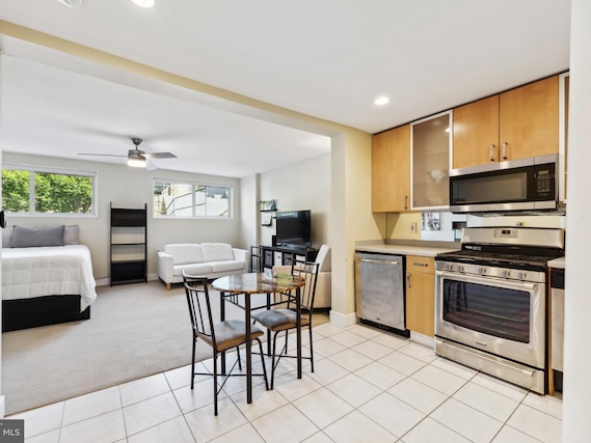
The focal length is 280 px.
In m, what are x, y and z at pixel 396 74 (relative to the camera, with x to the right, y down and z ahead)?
(0.81, -1.19, 2.32)

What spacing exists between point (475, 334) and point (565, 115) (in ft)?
6.23

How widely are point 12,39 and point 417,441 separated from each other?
3422 mm

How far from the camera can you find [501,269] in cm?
237

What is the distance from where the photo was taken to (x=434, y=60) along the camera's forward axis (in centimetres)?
214

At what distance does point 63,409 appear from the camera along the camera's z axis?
1896 millimetres

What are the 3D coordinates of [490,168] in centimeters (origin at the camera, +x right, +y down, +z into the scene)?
(179, -49, 268)

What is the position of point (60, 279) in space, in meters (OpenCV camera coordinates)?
(-2.98, 0.74, 3.48)

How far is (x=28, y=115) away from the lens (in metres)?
3.23

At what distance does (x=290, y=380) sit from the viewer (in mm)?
2303

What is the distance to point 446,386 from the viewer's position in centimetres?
227

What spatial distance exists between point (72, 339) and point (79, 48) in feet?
9.52

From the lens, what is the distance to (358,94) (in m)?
2.66

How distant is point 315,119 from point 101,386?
125 inches

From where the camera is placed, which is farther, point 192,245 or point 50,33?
point 192,245

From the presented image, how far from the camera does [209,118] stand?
3.43m

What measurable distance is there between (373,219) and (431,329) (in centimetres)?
147

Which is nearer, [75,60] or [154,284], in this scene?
[75,60]

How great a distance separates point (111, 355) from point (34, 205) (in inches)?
169

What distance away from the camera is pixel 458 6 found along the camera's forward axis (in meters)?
1.62

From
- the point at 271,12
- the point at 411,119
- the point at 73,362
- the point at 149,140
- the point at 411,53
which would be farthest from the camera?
the point at 149,140

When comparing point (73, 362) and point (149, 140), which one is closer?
point (73, 362)

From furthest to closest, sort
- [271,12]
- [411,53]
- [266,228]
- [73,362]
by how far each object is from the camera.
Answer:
[266,228]
[73,362]
[411,53]
[271,12]
